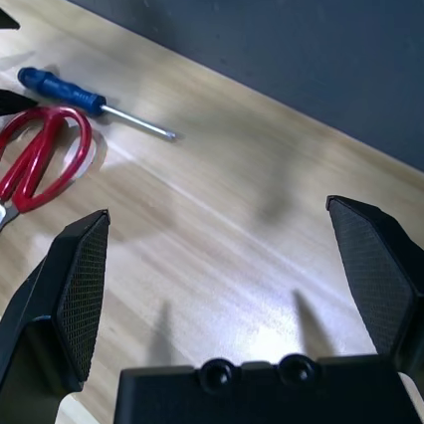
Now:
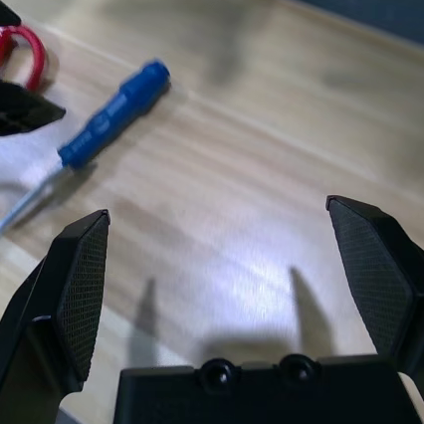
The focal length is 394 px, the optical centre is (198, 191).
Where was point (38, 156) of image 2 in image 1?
hidden
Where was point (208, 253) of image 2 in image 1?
hidden
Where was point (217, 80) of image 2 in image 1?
[261, 216]
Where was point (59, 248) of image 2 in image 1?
on the gripper
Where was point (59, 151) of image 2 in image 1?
hidden
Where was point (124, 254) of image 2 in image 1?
hidden
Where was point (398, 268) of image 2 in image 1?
on the gripper
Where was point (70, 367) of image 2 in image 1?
on the gripper
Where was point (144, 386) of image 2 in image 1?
on the gripper
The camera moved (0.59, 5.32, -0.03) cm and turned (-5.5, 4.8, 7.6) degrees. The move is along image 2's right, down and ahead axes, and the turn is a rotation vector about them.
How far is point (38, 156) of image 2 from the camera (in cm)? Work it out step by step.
Same point in image 1: hidden, so can't triangulate
Depth by eye ~ 22.6 cm
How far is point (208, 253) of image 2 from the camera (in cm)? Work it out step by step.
Same point in image 1: hidden, so can't triangulate
Depth by eye ~ 19.3 cm
